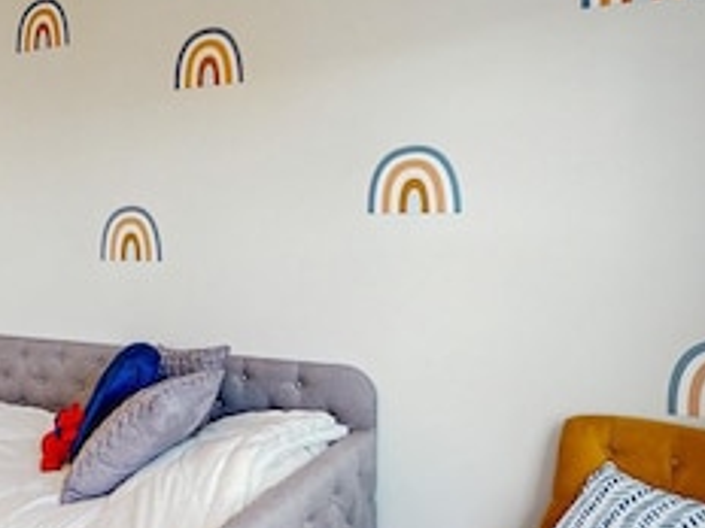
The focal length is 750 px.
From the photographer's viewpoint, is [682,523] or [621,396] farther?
[621,396]

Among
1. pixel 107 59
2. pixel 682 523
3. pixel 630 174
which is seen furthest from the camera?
pixel 107 59

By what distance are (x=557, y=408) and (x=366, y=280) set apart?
26.4 inches

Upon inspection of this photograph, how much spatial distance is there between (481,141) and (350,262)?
0.56 metres

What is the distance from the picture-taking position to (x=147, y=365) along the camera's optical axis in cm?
242

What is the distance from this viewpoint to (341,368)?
8.50ft

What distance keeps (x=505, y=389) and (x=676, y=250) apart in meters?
0.60

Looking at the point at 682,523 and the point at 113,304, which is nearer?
the point at 682,523

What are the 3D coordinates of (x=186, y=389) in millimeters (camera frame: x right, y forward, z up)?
(-492, 2155, -368)

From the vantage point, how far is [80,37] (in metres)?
2.96

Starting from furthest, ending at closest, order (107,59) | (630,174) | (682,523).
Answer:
1. (107,59)
2. (630,174)
3. (682,523)

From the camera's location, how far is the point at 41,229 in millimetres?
3051

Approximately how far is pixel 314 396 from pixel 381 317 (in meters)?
0.35

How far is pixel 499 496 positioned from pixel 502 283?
0.64 meters

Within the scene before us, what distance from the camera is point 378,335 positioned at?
260 centimetres

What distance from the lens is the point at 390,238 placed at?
2572 millimetres

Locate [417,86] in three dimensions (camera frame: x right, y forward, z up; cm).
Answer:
(18, 254, 57)

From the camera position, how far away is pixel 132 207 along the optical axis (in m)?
2.89

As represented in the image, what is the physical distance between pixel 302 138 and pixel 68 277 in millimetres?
1179

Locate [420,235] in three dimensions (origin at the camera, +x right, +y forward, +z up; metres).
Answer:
(0.18, 2.55, 0.09)

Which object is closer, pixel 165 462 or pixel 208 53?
pixel 165 462

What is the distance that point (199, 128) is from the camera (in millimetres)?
2794

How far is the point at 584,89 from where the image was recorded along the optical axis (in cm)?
241
